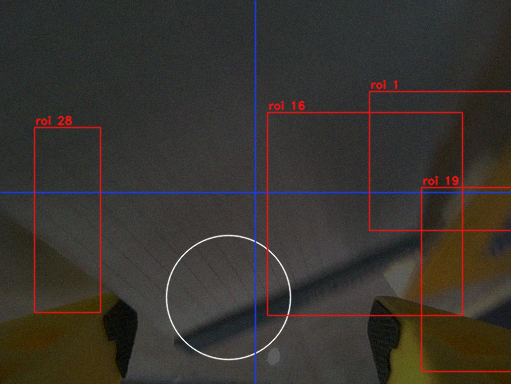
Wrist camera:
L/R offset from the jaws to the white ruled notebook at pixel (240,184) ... left 0.003 m
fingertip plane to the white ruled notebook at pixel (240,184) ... 0.009 m
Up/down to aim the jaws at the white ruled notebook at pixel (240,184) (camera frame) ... up
